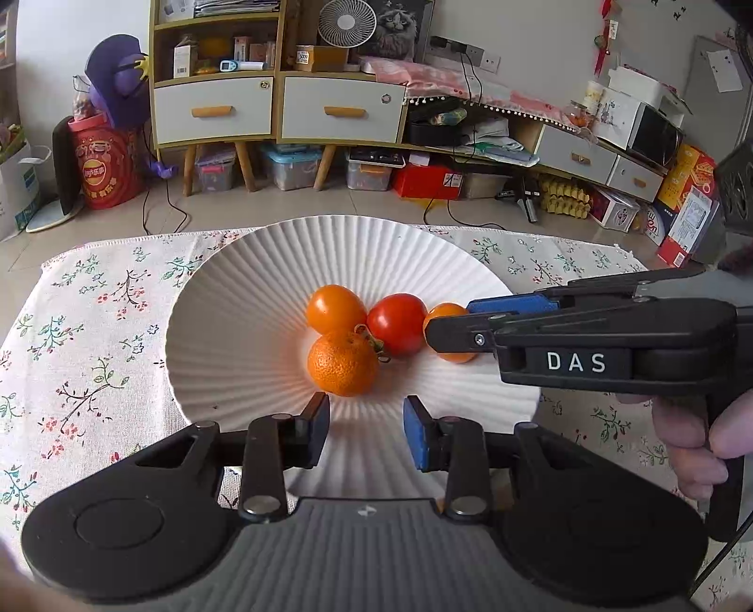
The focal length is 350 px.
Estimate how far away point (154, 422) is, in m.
0.17
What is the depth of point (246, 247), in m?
0.22
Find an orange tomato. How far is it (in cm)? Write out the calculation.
Location: (335, 309)
Opposite edges: (305, 312), (363, 305)
Size in the image = √((363 − 305)² + (312 − 305)²) = 58 px
Actual size ≈ 3.5 cm
Depth = focal length × actual size ÷ size in the image = 350 × 3.5 ÷ 58 = 21.1 cm
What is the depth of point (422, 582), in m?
0.04
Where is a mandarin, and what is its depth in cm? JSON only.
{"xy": [342, 363], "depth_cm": 17.0}
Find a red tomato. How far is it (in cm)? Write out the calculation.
Location: (398, 323)
Opposite edges: (381, 299), (422, 346)
Size in the image = √((422 − 381)² + (346 − 299)²) = 62 px
Actual size ≈ 3.6 cm
Depth = focal length × actual size ÷ size in the image = 350 × 3.6 ÷ 62 = 20.3 cm
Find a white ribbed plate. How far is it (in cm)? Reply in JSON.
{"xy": [245, 301], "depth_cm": 20.7}
